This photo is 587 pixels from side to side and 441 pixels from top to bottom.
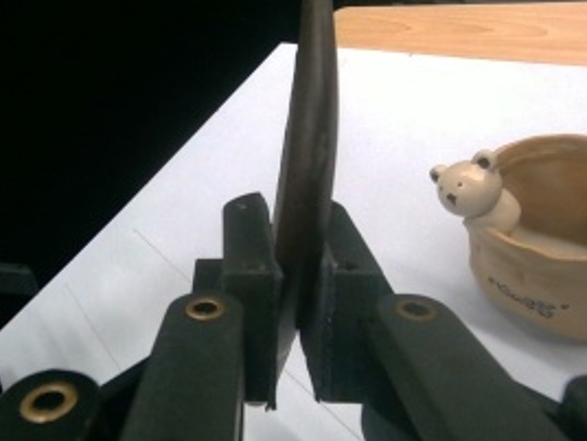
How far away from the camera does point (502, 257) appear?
23.2 centimetres

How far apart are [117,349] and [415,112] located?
1.068 feet

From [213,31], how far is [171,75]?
16.1 centimetres

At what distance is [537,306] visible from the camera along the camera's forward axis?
0.24m

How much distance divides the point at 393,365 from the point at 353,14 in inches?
24.00

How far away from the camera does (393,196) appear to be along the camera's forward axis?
0.37 m

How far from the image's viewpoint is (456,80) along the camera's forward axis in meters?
0.41

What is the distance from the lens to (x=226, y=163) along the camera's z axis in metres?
0.50

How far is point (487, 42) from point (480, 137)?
0.14 m

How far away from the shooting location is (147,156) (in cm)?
116.0

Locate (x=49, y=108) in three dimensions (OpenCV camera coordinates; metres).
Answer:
(-0.524, -0.240, 0.961)

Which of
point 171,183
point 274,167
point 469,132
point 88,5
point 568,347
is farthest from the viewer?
point 88,5

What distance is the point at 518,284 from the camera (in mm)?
238

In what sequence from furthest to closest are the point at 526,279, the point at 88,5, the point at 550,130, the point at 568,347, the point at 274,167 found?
the point at 88,5 > the point at 274,167 > the point at 550,130 > the point at 568,347 > the point at 526,279

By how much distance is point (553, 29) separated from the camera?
0.43 metres

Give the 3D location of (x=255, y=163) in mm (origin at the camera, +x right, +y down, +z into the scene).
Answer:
(-39, -57, 474)

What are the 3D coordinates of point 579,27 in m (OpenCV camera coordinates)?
(0.234, -0.160, 0.418)

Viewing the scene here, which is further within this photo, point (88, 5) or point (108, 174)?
point (108, 174)

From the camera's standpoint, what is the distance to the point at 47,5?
0.89 metres

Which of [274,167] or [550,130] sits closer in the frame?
[550,130]

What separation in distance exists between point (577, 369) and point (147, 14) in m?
1.07

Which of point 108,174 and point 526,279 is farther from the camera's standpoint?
point 108,174

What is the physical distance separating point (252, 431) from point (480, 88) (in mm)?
309
